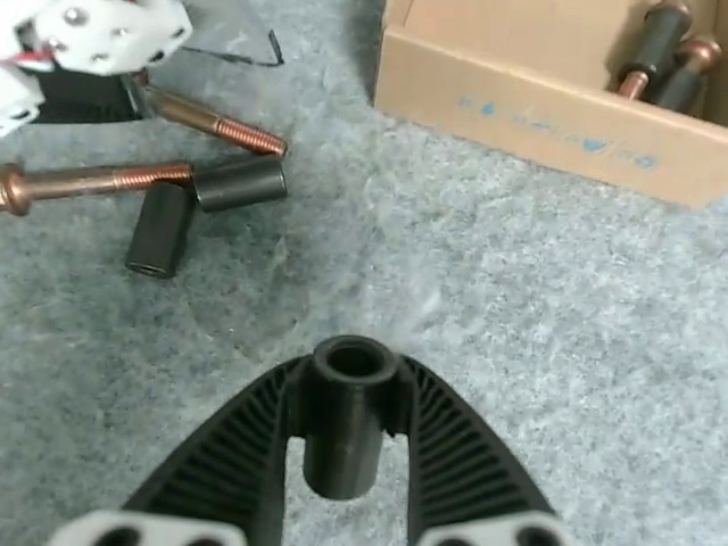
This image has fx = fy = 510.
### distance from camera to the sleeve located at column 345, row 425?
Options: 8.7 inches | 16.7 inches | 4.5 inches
4.5 inches

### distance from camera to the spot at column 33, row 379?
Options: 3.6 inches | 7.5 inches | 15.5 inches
7.5 inches

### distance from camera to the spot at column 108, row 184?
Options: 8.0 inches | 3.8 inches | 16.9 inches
8.0 inches

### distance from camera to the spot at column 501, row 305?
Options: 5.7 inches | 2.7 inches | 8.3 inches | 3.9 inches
8.3 inches

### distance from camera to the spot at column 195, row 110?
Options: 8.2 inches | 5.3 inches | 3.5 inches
8.2 inches

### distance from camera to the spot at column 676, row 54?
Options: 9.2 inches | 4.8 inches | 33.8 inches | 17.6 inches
9.2 inches

